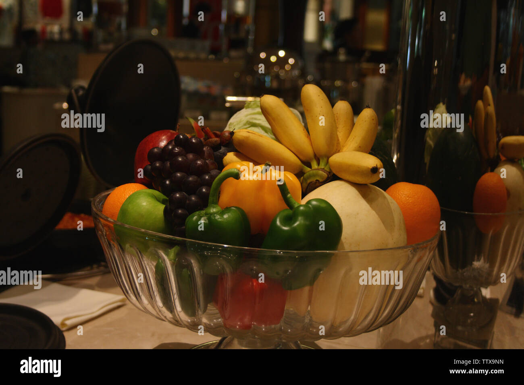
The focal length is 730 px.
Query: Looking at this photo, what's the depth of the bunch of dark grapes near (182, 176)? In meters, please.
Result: 0.892
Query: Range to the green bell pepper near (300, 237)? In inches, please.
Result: 31.6
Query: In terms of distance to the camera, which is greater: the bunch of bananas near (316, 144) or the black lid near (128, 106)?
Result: black lid
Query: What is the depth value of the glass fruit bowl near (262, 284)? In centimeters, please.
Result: 79.1
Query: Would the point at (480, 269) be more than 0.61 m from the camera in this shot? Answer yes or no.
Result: yes
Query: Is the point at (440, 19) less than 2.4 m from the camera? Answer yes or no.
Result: yes
